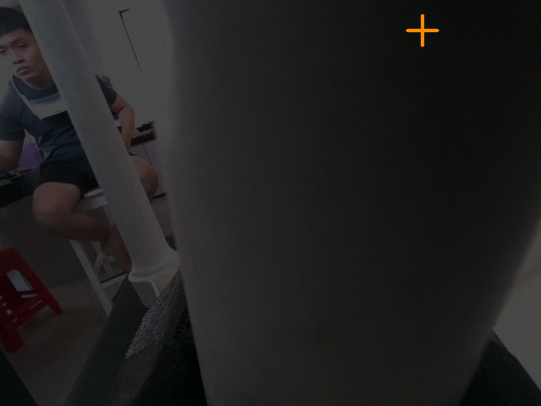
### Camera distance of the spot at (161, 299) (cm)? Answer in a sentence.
That's 7.5 cm.

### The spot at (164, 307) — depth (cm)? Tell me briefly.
Around 7.1 cm.

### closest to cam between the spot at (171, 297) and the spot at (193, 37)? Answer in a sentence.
That's the spot at (193, 37).

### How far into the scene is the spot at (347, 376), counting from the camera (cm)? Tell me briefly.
Looks like 6.0 cm.

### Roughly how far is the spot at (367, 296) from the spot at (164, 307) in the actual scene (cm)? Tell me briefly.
Roughly 4.1 cm in a straight line.

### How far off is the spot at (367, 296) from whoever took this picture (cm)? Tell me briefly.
Estimated at 5.4 cm.

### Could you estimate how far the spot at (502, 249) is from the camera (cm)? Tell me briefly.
Approximately 5.4 cm.

